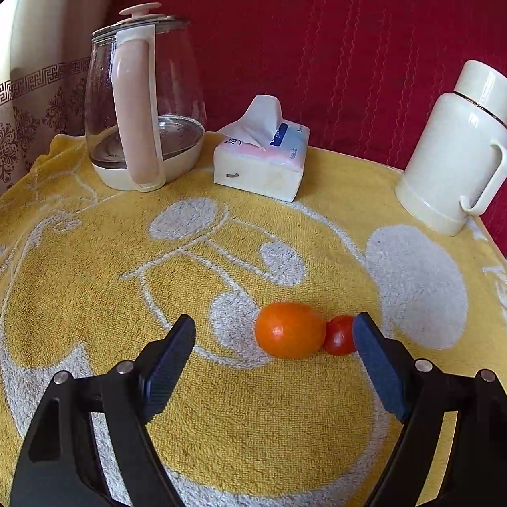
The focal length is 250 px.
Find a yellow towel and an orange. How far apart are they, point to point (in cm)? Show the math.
Yellow towel: at (75, 272), depth ≈ 14.9 cm
Orange: at (288, 330), depth ≈ 13.1 cm
Gap across the image ≈ 16.9 cm
Depth gap = 14.9 - 13.1 = 1.8 cm
Distance = sqrt(gap across the image^2 + depth gap^2) = sqrt(16.9^2 + 1.8^2) = 17.0 cm
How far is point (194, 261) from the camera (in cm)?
18.0
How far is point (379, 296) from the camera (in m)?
0.19
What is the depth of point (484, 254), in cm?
27.6
